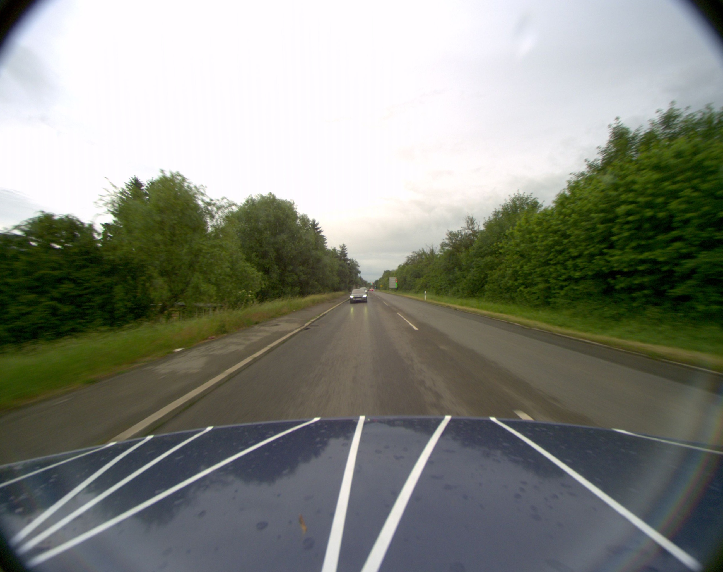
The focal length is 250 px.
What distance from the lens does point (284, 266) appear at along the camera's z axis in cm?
2704

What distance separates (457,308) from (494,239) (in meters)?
10.5

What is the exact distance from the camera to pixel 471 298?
954 inches

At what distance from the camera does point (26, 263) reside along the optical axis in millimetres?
8326

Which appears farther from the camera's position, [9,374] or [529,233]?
[529,233]

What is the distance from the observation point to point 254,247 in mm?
25010

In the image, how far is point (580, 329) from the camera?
9.36 meters

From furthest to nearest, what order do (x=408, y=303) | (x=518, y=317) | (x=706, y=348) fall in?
(x=408, y=303) > (x=518, y=317) > (x=706, y=348)

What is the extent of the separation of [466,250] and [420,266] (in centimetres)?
2327

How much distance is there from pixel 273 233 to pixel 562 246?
885 inches

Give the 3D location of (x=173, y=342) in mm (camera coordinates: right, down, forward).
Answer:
(-4979, 1406, 6667)

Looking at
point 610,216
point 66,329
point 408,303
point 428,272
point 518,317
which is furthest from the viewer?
point 428,272

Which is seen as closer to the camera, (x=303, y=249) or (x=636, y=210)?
(x=636, y=210)

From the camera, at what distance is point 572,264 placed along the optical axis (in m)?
12.1

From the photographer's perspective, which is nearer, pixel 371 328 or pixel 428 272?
pixel 371 328

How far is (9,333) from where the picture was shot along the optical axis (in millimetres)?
7781

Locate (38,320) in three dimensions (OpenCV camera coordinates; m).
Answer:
(-10.26, 1.01, 8.03)

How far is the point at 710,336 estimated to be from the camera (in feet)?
23.4

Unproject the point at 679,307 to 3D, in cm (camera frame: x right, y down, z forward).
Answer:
(1180, 71, 946)

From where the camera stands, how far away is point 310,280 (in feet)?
90.2

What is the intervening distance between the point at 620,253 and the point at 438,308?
10.5 meters

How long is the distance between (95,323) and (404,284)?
65543mm

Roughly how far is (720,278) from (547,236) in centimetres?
753
